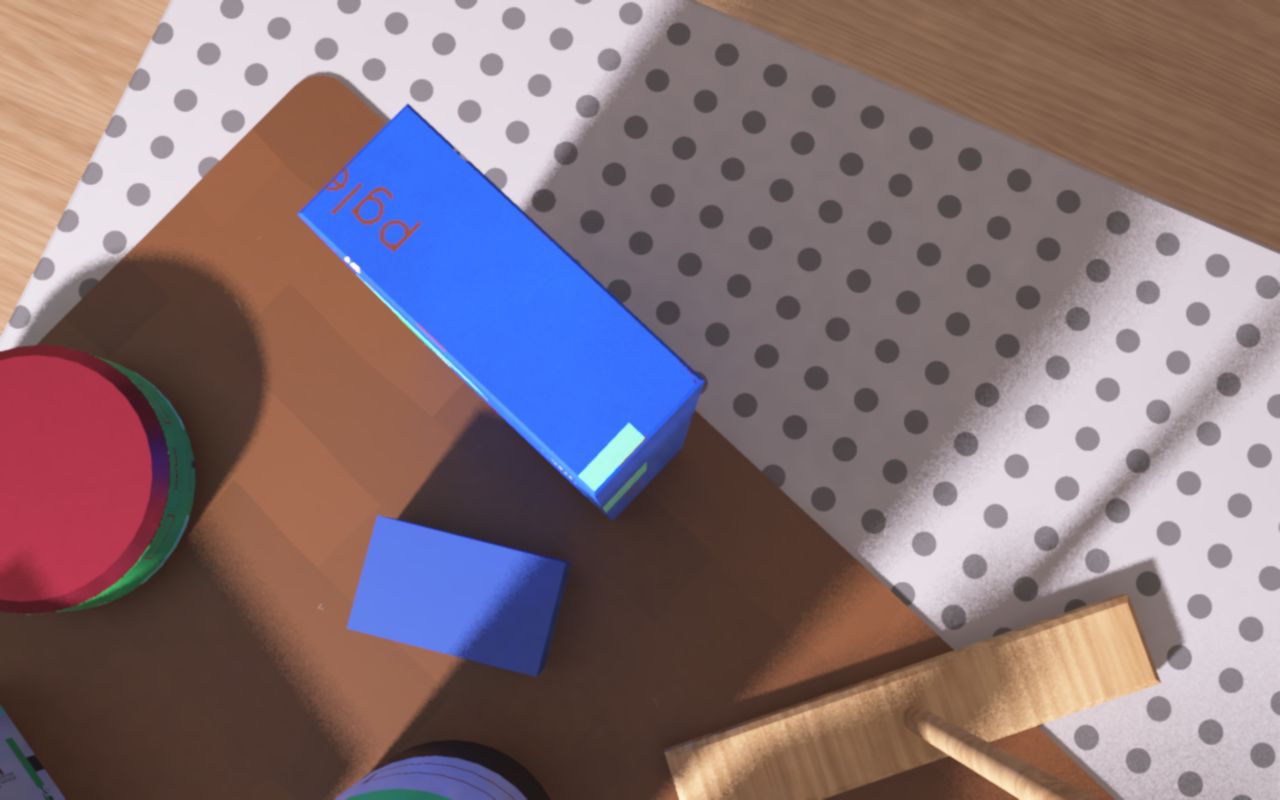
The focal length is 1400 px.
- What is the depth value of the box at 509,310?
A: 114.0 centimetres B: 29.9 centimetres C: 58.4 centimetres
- B
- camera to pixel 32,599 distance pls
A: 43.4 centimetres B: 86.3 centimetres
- A
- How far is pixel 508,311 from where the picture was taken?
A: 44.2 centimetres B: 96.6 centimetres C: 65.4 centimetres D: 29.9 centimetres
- D
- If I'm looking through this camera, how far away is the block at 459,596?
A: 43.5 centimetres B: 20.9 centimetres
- A
